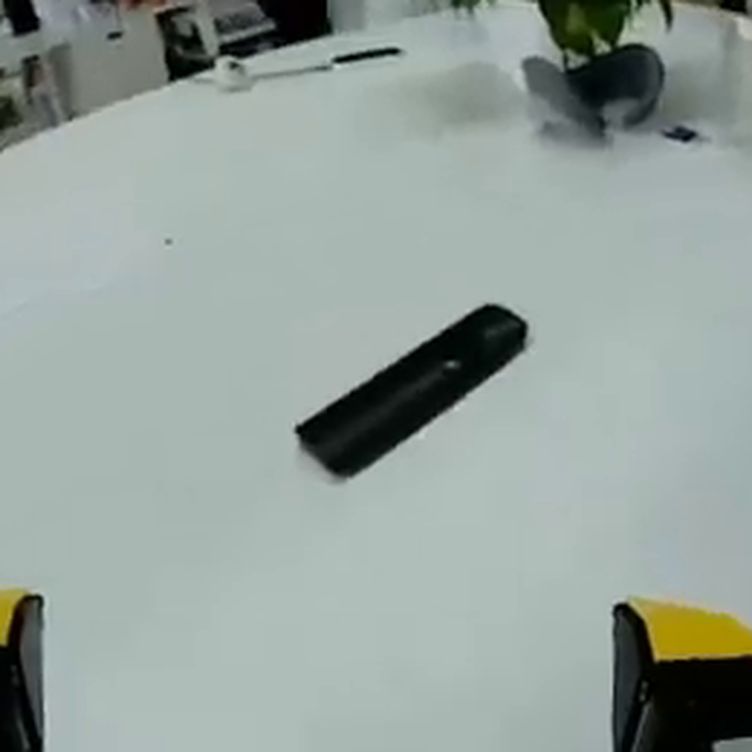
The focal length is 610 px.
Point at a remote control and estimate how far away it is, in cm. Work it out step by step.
Location: (412, 386)
Edge pixels: (397, 361), (436, 419)
Apparent span = √((436 − 397)² + (419 − 361)²) = 70 px
Real span ≈ 4.0 cm
Depth = focal length × real span ÷ apparent span = 610 × 4.0 ÷ 70 = 34.9 cm
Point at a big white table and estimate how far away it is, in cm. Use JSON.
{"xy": [247, 597], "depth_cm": 24.9}
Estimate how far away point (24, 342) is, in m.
0.44
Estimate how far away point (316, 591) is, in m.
0.25
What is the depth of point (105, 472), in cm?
32.1
